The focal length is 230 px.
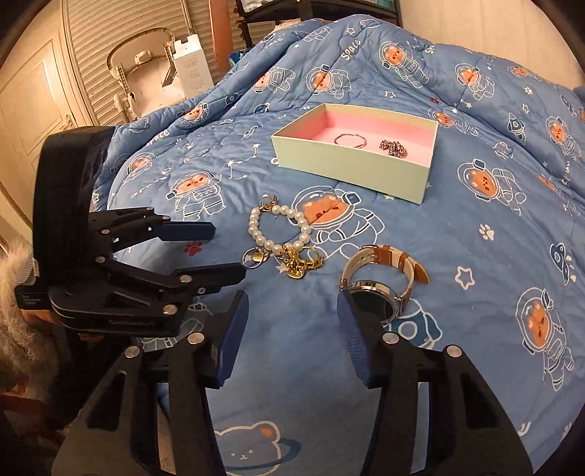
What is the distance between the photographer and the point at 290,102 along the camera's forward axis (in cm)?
47.1

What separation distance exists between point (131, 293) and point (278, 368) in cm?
10.2

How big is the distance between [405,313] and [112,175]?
64.3 centimetres

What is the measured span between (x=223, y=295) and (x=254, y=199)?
0.405 feet

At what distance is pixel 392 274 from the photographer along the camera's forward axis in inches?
6.49

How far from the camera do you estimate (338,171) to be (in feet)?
0.829

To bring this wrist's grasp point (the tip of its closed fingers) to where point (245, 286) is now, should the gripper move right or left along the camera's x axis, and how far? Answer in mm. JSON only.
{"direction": "left", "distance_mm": 39}

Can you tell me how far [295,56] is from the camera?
40.7 cm

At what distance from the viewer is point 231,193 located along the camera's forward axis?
269 millimetres

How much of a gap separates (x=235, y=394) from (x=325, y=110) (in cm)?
40.9

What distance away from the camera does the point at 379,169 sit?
0.706 ft

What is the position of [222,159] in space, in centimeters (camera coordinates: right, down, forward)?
(-11.7, -12.8, 34.9)

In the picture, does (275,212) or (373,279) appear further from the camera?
(275,212)

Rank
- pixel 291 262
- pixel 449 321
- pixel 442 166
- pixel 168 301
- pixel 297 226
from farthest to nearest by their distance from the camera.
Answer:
1. pixel 442 166
2. pixel 297 226
3. pixel 291 262
4. pixel 449 321
5. pixel 168 301

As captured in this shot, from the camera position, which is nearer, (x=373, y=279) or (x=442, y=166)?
(x=373, y=279)

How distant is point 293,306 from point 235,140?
0.348m

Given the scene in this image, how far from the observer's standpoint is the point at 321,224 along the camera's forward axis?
218mm

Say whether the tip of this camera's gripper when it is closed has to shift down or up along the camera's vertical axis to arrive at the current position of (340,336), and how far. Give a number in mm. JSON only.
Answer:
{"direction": "down", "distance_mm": 30}

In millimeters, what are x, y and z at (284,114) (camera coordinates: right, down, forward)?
(-17, -280, 462)

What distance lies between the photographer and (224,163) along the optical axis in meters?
0.335

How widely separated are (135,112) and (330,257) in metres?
1.533

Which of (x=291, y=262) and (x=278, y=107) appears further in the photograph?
(x=278, y=107)

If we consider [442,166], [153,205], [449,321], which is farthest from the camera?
[153,205]

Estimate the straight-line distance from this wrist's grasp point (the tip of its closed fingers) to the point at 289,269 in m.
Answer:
0.058

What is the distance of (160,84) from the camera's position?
1.080m

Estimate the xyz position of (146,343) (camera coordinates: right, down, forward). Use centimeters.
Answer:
(-12.5, 9.2, 14.7)

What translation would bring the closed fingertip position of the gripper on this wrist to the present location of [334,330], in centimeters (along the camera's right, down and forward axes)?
(2.8, 2.8, 1.3)
